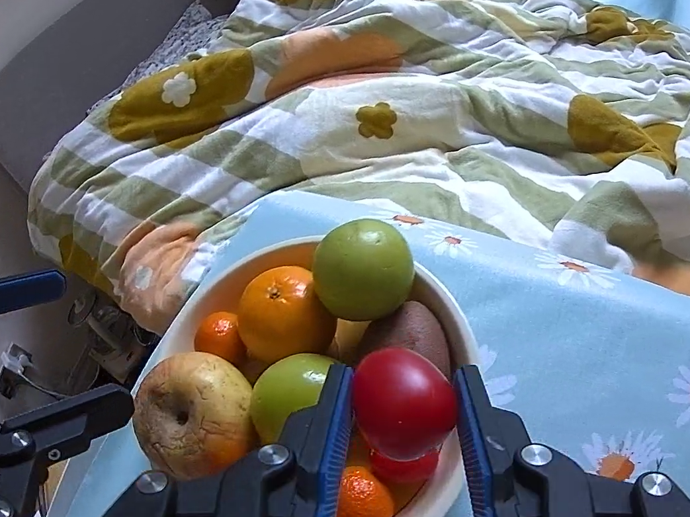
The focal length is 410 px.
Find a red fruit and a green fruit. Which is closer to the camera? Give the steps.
Red fruit: at (404, 404), depth ≈ 10.7 cm
Green fruit: at (364, 262), depth ≈ 19.5 cm
Depths: 10.7 < 19.5
Closer to the camera: red fruit
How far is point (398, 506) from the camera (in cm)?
17.5
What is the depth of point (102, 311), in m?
0.976
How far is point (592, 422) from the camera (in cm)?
19.6
